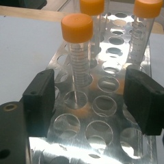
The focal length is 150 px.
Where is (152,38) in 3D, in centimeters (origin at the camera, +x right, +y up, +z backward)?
(15.0, 9.2, -31.7)

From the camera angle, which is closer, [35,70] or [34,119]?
[34,119]

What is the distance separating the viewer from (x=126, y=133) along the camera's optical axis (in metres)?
0.10

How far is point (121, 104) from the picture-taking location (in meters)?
0.12

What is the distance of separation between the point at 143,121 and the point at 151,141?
0.062 ft

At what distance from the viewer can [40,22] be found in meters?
0.36

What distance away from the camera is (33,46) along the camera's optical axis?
29.4cm

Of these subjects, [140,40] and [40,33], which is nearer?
[140,40]

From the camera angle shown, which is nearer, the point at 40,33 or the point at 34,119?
the point at 34,119

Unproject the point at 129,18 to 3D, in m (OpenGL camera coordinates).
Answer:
(0.069, 0.092, -0.217)

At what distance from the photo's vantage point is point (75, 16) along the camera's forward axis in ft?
0.29

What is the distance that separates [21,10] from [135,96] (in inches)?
19.01

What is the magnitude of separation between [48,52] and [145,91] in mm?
238

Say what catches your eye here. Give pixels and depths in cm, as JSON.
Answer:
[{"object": "rack", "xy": [105, 102], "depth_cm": 11.9}]

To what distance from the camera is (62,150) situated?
88mm

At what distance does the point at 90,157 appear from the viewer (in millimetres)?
93

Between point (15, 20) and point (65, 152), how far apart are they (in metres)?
0.37

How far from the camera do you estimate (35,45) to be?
0.969 ft
